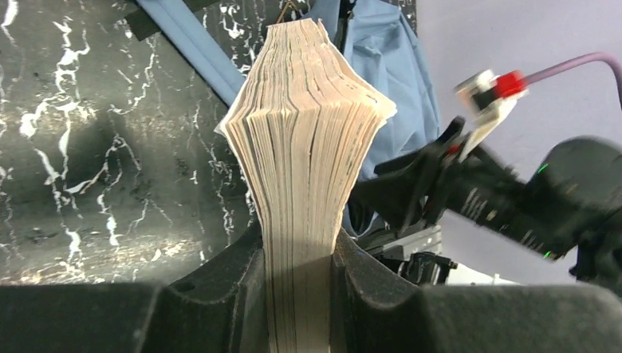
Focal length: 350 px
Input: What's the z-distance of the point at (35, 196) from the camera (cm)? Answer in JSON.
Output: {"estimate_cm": 28.9}
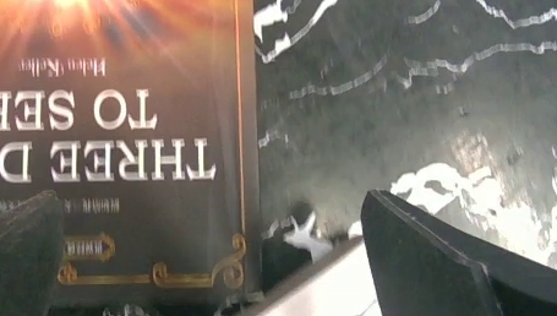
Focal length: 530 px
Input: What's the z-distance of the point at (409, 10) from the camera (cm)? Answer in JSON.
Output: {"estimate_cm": 21.9}
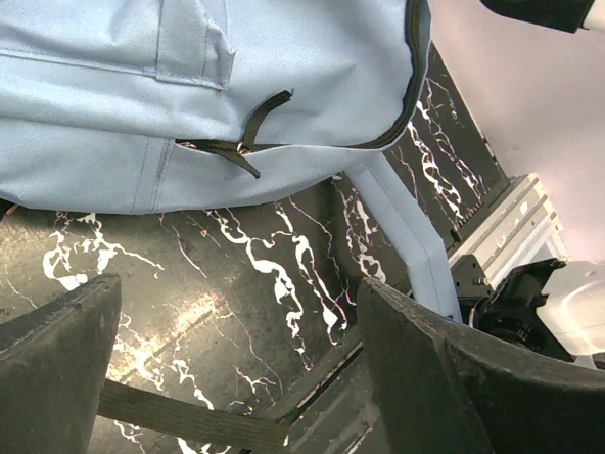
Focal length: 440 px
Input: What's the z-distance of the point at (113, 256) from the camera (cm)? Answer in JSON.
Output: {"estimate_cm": 33.2}
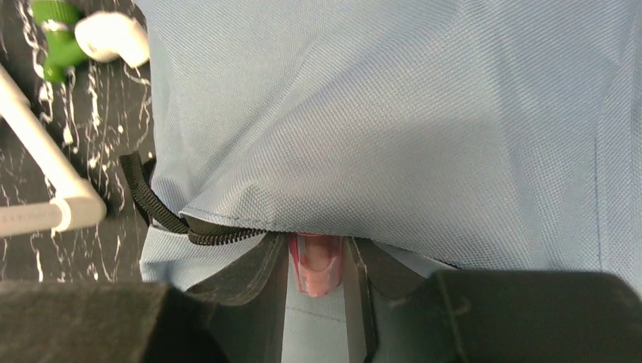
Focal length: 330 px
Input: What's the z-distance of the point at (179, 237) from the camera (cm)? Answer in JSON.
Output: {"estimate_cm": 14.7}
